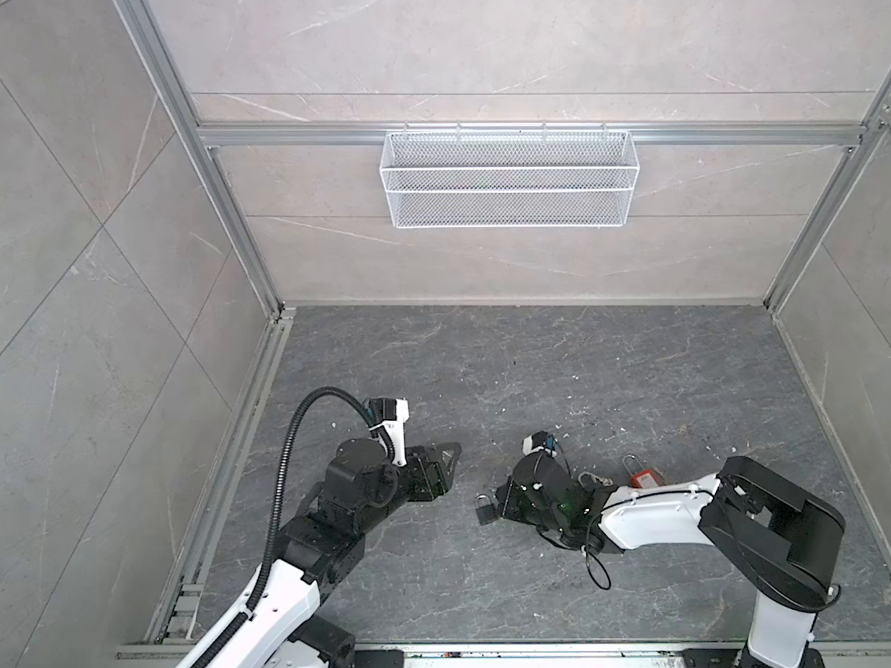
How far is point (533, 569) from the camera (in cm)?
85.2
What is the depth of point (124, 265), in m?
0.782
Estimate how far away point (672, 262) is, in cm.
118.6
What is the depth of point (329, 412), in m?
1.052
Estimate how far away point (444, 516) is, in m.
0.907
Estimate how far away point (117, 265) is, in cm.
77.2
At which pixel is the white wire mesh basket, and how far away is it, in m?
(433, 186), 1.023 m
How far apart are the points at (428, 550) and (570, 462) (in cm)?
29.6
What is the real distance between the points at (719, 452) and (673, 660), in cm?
37.7
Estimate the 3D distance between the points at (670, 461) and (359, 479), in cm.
61.5
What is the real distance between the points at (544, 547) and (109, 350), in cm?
72.6
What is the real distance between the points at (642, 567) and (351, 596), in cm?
46.9
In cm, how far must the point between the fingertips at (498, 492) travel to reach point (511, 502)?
10.6
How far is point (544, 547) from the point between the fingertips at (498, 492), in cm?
11.9
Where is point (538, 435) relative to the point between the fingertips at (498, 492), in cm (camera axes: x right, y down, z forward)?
6.7, -10.7, -4.4
